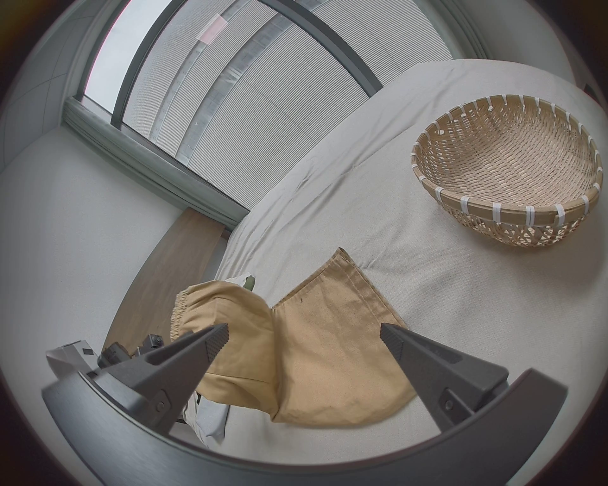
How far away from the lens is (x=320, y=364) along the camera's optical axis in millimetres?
223

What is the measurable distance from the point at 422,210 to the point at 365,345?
21.9 centimetres

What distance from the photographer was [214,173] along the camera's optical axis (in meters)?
1.203

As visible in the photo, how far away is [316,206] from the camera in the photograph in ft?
1.599

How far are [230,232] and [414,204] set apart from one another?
1497 mm

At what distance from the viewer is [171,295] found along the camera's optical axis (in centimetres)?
82.0

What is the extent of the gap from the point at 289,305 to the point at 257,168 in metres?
1.160

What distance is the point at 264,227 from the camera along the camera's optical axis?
76.7cm

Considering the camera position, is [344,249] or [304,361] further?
[344,249]

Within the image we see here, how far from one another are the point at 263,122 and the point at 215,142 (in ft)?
1.306

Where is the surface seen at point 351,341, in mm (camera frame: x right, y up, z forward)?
(68, -142, 209)

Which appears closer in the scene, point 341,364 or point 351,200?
point 341,364

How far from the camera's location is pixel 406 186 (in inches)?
10.65

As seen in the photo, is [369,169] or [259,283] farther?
[259,283]

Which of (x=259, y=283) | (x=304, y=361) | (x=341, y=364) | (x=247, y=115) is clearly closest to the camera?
(x=341, y=364)

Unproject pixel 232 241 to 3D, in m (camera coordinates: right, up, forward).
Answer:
(-0.544, 0.015, 1.193)

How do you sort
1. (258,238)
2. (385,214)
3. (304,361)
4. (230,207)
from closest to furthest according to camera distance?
(304,361) < (385,214) < (258,238) < (230,207)

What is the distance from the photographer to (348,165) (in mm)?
467

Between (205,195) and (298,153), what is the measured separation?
0.812 meters

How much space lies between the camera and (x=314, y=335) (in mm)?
258

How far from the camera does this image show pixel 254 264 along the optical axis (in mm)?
629

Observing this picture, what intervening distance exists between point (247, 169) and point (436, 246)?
52.25 inches

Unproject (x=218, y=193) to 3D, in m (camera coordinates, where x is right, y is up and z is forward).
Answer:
(-0.697, 0.410, 1.220)
